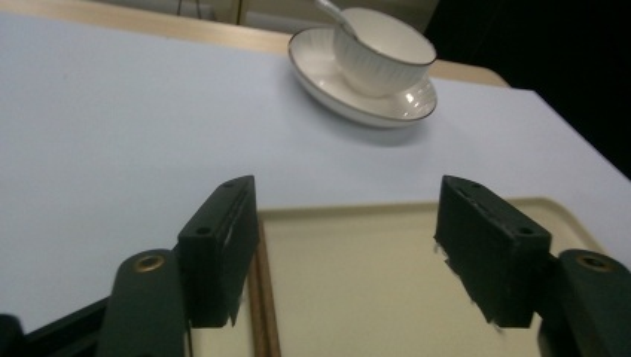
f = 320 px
[INFO] nearest to cam (the chopsticks located at (262, 296)|pixel (579, 219)): The chopsticks located at (262, 296)
[INFO] pixel (173, 214) observed depth: 21.8 centimetres
[INFO] pixel (220, 97) range from camera: 31.1 centimetres
[INFO] less depth (pixel (509, 259) vs pixel (112, 156)): Pixel (509, 259)
